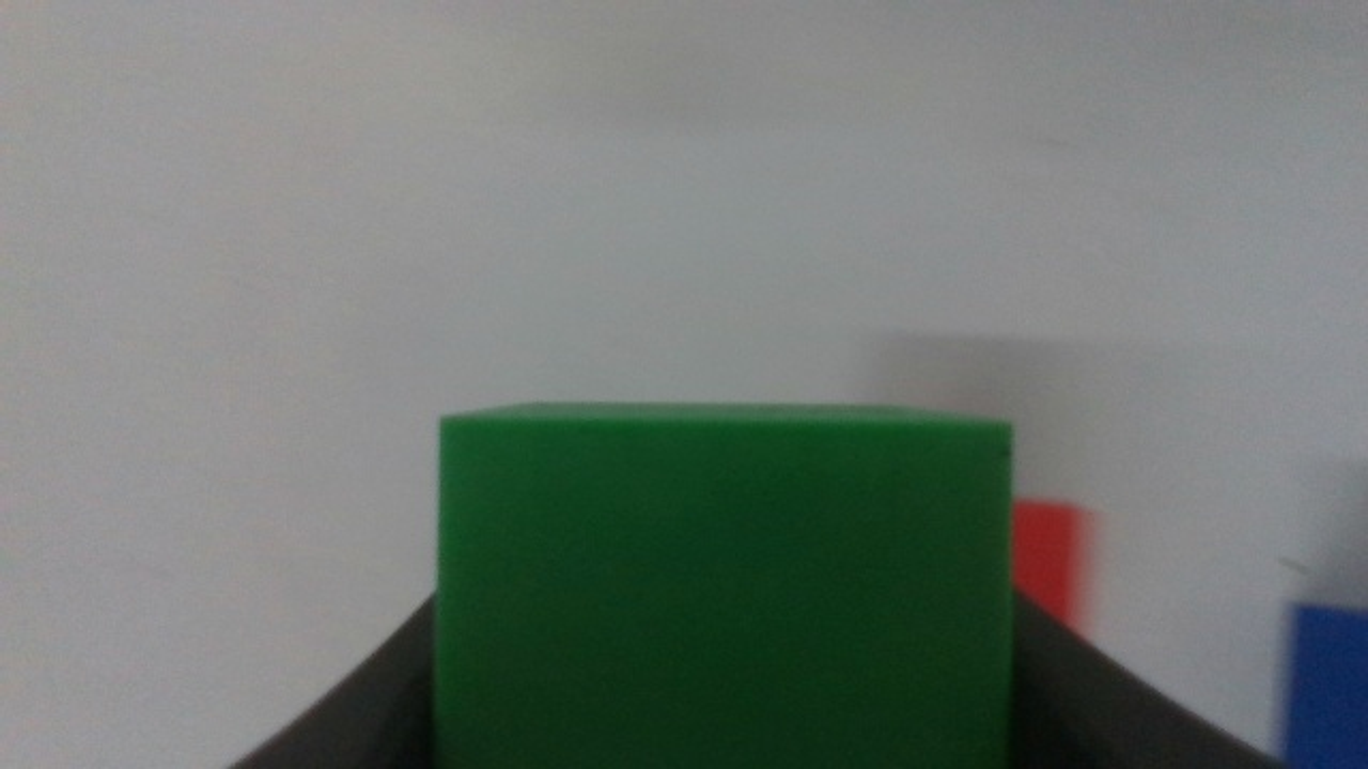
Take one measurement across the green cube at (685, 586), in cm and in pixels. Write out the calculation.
Physical size ≈ 5.5 cm
Endpoints: (439, 586), (1007, 586)
Size in pixels = 1007 - 439 = 568 px
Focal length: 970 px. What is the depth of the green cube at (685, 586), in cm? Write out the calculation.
Distance = focal length · physical size / size in pixels = 970 · 5.5 / 568 = 9.4 cm
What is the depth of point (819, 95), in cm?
29.4
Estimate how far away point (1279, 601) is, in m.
0.31
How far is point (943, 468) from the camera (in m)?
0.15
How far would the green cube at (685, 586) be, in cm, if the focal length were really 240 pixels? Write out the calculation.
Distance = focal length · physical size / size in pixels = 240 · 5.5 / 568 = 2.3 cm
